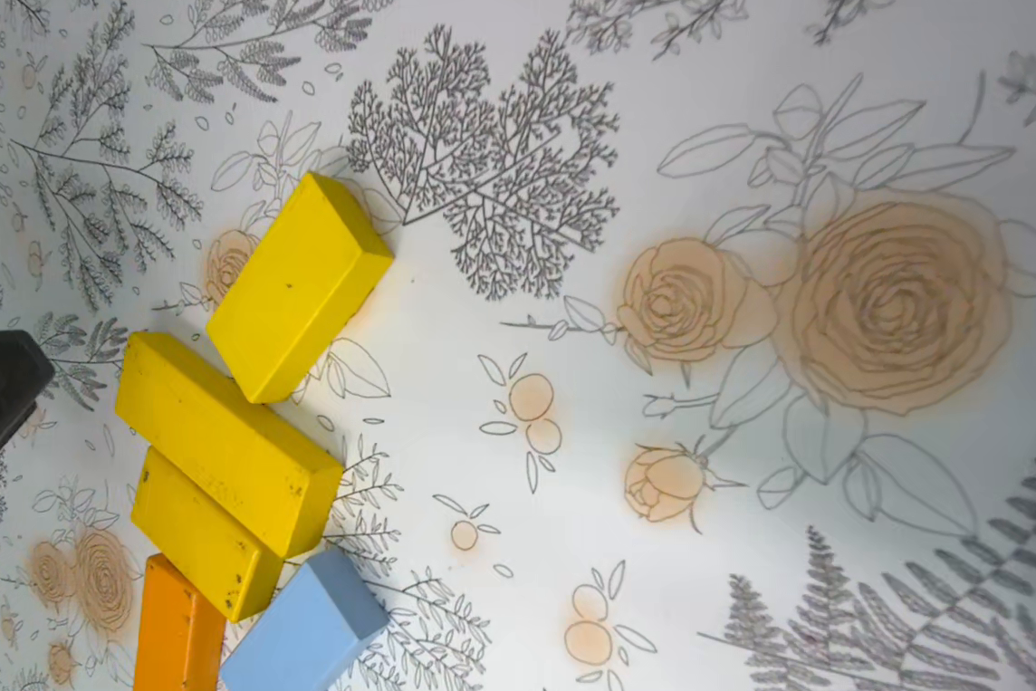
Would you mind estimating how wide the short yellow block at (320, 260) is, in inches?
Maybe 1.3in.

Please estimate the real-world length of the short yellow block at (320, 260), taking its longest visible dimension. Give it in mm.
I make the short yellow block at (320, 260) about 63mm.

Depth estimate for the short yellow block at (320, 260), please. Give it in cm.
Estimated at 16.8cm.

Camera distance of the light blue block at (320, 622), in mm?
Estimated at 181mm.

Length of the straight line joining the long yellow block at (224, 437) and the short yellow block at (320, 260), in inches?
Estimated: 2.5in.

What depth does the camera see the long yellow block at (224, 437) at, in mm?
191mm from the camera.

